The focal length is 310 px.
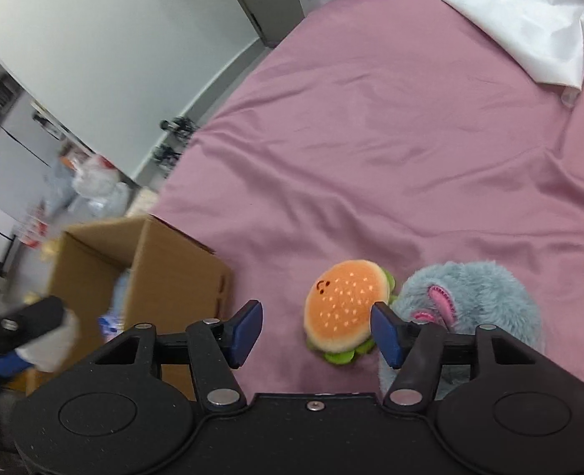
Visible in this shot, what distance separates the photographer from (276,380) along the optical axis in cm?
19.6

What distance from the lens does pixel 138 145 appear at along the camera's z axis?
3.783ft

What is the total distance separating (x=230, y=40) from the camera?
1.22m

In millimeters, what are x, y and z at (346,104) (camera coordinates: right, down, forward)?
(50, -125, 272)

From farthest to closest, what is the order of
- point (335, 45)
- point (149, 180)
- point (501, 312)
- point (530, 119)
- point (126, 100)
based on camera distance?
point (149, 180) → point (126, 100) → point (335, 45) → point (530, 119) → point (501, 312)

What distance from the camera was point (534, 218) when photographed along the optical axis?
0.515 feet

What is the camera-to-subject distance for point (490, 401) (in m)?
0.05

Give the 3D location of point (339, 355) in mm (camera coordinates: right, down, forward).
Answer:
(27, 68, 169)

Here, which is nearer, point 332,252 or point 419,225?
point 419,225

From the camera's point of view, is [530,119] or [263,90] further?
[263,90]

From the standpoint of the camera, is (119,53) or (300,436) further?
(119,53)

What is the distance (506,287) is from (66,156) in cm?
183.3

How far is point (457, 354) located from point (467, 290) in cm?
4.4

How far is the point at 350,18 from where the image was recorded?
0.34 meters

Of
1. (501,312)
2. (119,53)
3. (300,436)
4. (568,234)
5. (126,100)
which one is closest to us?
(300,436)

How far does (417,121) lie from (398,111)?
0.070ft

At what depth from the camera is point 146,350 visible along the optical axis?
7.6 cm

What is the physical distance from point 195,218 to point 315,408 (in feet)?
0.87

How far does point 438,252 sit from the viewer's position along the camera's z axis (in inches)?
6.91

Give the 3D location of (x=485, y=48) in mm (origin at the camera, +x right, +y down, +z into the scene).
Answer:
(193, -193, 228)

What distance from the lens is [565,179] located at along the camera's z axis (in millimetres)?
145

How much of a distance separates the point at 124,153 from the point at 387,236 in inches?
48.93

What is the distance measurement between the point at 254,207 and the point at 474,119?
199 millimetres
